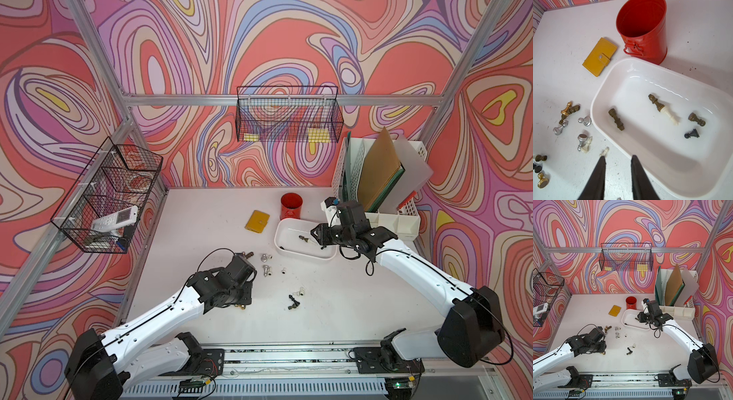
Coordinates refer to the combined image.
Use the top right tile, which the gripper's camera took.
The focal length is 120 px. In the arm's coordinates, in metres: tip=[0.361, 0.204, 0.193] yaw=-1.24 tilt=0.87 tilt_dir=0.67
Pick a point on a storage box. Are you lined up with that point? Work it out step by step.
Storage box: pixel (657, 150)
Spot straight below the gripper: (650, 147)
Gap right in the image ≈ 0.014 m
Gap up in the image ≈ -0.004 m
Image right, in the arm's axes = (cos(yaw), sin(yaw)) = (cos(-1.24), sin(-1.24)) = (0.325, -0.946)
Image up, in the arm's axes = (-sin(yaw), cos(yaw)) = (0.946, 0.325)
Move = gap right · image right + gap up · image up = 0.014 · (0.325, -0.946) + (-0.004) · (0.946, 0.325) = (0.001, -0.015) m
New position = tip + move = (0.361, 0.204) + (0.001, -0.015) = (0.362, 0.189) m
Distance to move = √(0.001² + (-0.015)²) = 0.015 m
Lined up (within 0.02 m)? 0.015 < 0.02, so yes
